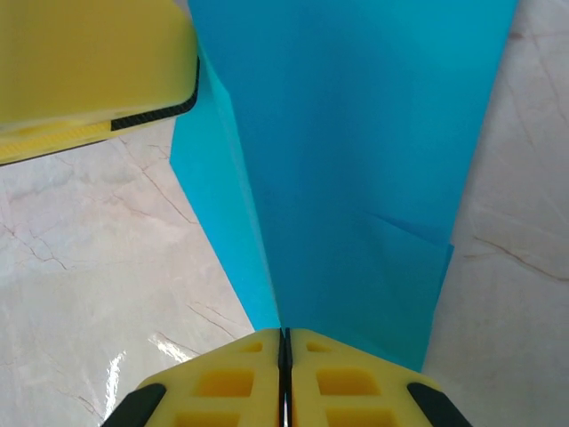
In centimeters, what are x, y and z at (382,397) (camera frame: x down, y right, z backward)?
(3.1, 1.8, -5.9)

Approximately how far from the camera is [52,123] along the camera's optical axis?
0.051 m

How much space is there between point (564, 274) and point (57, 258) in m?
0.198

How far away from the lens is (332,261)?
9.6cm

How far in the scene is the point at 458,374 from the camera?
0.281 feet

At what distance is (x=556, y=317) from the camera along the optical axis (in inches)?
2.94

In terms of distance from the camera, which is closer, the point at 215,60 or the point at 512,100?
the point at 512,100

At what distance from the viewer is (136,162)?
0.448 ft

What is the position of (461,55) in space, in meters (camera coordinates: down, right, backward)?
(-0.035, 0.040, -0.076)

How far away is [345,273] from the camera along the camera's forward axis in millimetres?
95

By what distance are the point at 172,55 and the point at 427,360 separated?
0.299 ft

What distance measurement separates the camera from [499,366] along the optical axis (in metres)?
0.081

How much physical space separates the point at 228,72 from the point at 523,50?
2.77 inches

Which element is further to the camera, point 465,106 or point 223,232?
point 223,232

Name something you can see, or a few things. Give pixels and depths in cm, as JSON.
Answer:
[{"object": "sheet", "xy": [356, 133], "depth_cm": 9.0}]

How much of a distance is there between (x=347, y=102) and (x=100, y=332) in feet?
0.485

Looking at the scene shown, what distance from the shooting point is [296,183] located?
9.8 cm

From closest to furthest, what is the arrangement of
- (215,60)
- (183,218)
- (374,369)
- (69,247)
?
1. (374,369)
2. (215,60)
3. (183,218)
4. (69,247)
